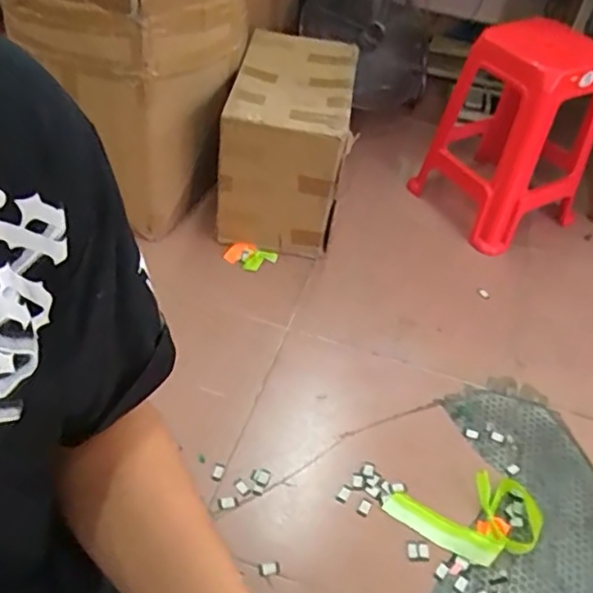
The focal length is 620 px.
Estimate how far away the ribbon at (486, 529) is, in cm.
124.6
